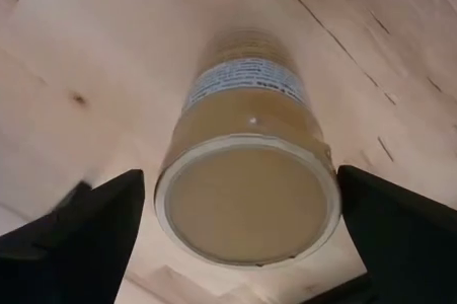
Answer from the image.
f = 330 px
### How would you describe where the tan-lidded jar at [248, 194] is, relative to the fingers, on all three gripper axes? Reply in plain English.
Approximately 0.001 m to the right, 0.004 m down and 0.002 m back.

